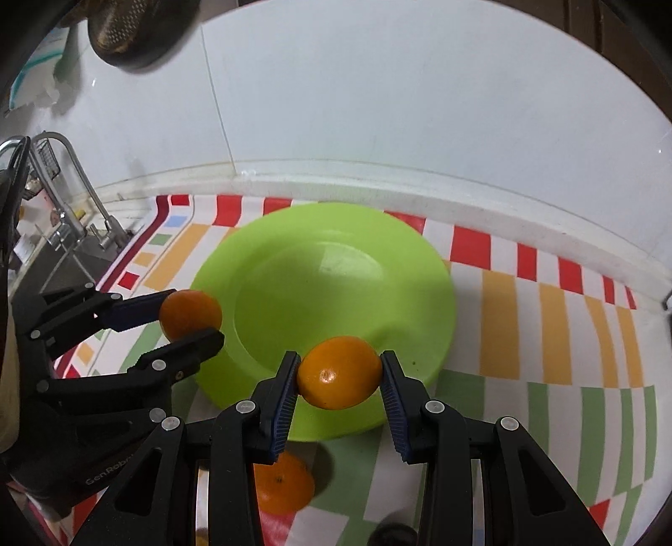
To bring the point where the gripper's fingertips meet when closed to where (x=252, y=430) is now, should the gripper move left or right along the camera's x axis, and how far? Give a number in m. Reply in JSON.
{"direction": "left", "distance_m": 0.029}

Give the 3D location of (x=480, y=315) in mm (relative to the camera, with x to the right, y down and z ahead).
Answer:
(117, 23, 194)

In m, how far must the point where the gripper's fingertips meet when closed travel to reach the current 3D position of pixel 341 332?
0.059

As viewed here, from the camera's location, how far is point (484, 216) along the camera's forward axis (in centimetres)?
22.3

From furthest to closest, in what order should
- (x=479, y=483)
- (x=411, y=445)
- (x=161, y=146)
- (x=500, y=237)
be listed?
(x=161, y=146)
(x=500, y=237)
(x=479, y=483)
(x=411, y=445)

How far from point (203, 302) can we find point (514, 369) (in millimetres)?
223

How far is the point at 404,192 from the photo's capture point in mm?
235

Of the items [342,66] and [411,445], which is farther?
[342,66]

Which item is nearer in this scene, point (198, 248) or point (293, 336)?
point (293, 336)

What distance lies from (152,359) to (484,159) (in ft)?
0.942

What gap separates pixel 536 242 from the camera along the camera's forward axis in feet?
0.714

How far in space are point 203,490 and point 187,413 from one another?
2.38 inches

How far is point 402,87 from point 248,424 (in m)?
0.246

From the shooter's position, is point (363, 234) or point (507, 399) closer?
point (507, 399)

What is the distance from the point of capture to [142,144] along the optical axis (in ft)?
0.845

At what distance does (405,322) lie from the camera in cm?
18.4

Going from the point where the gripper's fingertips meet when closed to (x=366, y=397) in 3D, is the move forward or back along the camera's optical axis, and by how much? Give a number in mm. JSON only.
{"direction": "back", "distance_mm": 27}

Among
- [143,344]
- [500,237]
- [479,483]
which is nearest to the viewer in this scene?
[479,483]

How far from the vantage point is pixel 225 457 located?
0.051m

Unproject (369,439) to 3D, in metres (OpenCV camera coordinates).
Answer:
(0.019, 0.096, 0.144)

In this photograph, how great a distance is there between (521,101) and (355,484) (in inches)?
12.33

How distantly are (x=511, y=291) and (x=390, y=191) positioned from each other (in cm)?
15.3

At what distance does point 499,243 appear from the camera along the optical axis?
22.9 cm

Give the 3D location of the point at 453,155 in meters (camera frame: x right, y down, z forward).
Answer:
(0.105, -0.124, 0.201)

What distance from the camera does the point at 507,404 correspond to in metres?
0.146

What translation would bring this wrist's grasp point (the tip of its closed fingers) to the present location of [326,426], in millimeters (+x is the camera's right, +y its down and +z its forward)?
(-9, 44, 7)

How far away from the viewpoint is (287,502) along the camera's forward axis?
0.329 ft
